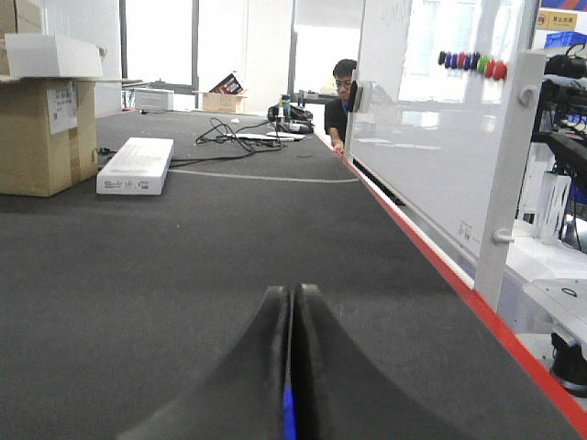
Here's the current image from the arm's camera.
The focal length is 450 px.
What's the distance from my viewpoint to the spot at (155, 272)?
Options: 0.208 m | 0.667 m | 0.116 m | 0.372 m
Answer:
0.667 m
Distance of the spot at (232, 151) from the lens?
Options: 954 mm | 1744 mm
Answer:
1744 mm
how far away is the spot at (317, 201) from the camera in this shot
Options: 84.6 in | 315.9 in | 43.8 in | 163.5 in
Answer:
43.8 in
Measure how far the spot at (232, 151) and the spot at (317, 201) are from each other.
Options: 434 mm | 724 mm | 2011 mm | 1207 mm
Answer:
724 mm
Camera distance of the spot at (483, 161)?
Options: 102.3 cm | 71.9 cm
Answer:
71.9 cm
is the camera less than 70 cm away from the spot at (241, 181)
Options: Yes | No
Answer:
No
